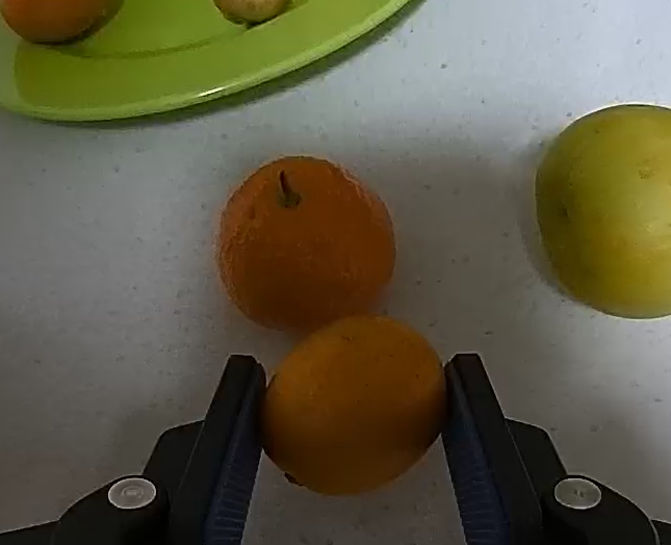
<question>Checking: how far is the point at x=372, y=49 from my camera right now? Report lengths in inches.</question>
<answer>Around 7.9 in.</answer>
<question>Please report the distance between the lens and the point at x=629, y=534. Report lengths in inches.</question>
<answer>2.7 in or so.</answer>
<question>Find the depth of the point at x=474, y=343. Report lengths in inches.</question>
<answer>That's 5.9 in.</answer>
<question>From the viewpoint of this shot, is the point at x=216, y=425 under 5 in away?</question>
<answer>yes</answer>
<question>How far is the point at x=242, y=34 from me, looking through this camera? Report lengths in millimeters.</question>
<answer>195 mm or so.</answer>
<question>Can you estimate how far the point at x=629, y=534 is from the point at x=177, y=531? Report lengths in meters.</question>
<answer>I'd say 0.056 m.</answer>
